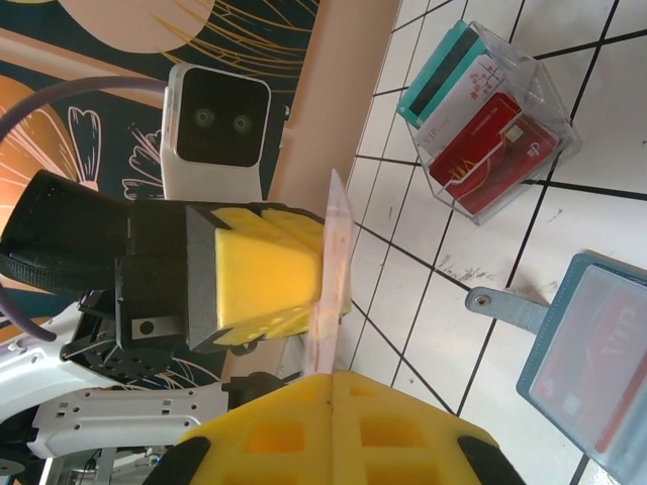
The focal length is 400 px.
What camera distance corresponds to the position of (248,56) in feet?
2.158

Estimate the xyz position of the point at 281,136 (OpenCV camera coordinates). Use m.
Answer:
(-0.073, -0.193, 0.700)

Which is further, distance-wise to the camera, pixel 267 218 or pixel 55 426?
pixel 55 426

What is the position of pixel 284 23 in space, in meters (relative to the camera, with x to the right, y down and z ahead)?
(-0.064, -0.371, 0.659)

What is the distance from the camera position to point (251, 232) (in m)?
0.133

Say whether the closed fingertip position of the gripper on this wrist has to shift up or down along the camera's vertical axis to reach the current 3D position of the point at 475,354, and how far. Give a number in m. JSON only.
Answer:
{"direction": "down", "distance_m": 0.053}

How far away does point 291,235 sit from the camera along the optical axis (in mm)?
141

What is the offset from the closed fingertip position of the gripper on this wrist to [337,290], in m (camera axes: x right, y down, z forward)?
(0.002, -0.023, 0.015)

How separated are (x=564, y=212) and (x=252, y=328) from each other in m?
0.238

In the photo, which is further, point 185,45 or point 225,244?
point 185,45

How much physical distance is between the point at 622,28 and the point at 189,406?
498 mm

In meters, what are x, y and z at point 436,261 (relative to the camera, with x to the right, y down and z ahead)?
(0.113, 0.014, 0.400)

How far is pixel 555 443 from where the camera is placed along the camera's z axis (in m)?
0.245

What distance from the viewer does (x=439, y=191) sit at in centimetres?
34.7

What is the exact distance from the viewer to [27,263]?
0.593 ft

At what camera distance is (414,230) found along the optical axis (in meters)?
0.448

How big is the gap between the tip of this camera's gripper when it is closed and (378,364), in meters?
0.388

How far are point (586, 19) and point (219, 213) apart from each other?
30.9 centimetres

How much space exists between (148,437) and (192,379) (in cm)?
36.2

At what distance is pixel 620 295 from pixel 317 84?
59.2 centimetres

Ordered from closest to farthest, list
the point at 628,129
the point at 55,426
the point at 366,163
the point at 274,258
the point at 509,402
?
the point at 274,258 < the point at 628,129 < the point at 509,402 < the point at 55,426 < the point at 366,163

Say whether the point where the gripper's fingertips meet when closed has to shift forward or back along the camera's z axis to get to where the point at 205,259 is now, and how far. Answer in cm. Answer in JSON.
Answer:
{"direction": "forward", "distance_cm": 4.5}

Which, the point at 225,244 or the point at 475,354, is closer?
the point at 225,244

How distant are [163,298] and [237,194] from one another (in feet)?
0.201

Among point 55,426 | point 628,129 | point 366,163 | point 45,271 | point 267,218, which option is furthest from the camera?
point 366,163

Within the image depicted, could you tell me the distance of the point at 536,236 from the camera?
0.291 meters

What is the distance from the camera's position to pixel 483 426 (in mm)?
300
